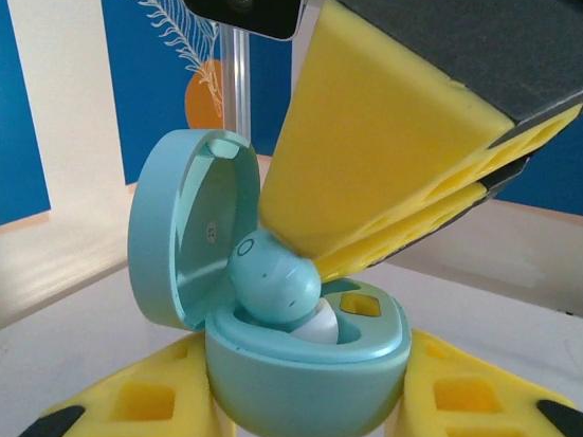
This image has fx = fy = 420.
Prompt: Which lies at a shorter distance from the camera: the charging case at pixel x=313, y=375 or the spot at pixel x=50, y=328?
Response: Closer: the charging case at pixel x=313, y=375

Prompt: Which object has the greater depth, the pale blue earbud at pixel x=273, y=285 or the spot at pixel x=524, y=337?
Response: the spot at pixel x=524, y=337

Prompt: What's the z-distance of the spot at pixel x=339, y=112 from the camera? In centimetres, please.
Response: About 6.2 centimetres from the camera.

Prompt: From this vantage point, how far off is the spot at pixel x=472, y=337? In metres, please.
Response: The depth is 0.542 metres.

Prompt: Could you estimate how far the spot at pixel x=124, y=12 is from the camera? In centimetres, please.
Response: 61.3 centimetres from the camera.

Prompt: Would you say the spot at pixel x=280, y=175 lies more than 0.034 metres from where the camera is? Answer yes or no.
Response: yes

